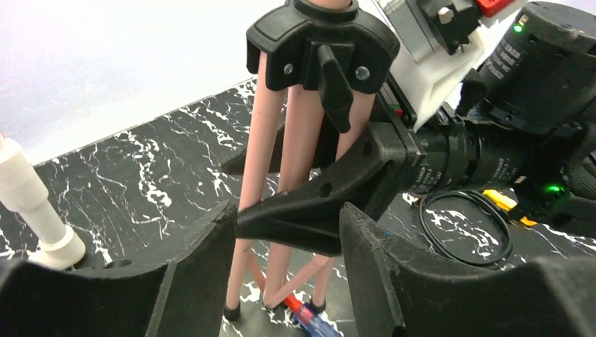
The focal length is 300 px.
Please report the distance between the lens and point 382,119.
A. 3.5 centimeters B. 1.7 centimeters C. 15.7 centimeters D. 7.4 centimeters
C. 15.7 centimeters
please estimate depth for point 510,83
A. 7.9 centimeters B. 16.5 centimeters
B. 16.5 centimeters
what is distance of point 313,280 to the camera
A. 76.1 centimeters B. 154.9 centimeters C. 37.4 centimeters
C. 37.4 centimeters
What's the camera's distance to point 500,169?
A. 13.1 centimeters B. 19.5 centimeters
B. 19.5 centimeters
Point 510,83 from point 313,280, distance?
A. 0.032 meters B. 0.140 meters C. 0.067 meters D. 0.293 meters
D. 0.293 meters
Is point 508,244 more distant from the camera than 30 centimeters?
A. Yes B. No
A. Yes
